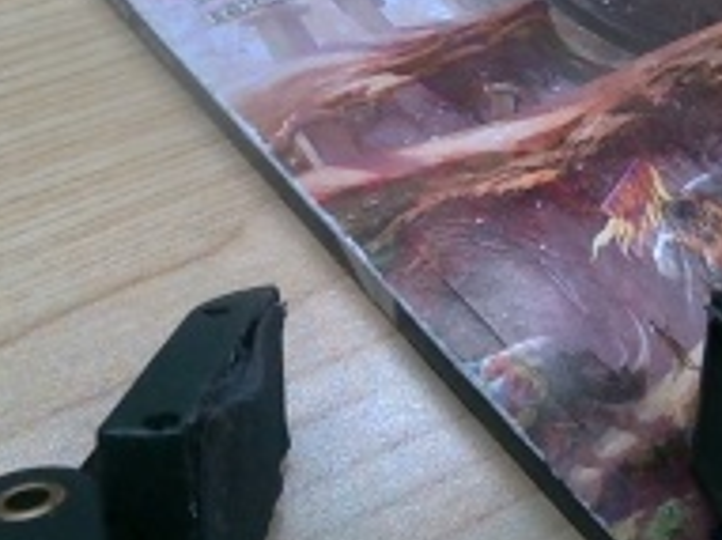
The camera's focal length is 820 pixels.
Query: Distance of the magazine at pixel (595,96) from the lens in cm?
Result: Roughly 14.8 centimetres.
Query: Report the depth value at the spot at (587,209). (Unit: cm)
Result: 13.2 centimetres or so.
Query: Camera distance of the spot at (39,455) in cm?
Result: About 10.4 centimetres from the camera.
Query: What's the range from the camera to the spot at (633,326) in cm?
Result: 12.0 centimetres from the camera.
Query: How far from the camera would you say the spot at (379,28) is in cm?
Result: It's about 15.7 centimetres away.
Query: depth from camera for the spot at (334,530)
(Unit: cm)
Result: 10.1 centimetres, roughly.
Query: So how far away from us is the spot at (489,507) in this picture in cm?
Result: Maybe 10.4 centimetres.
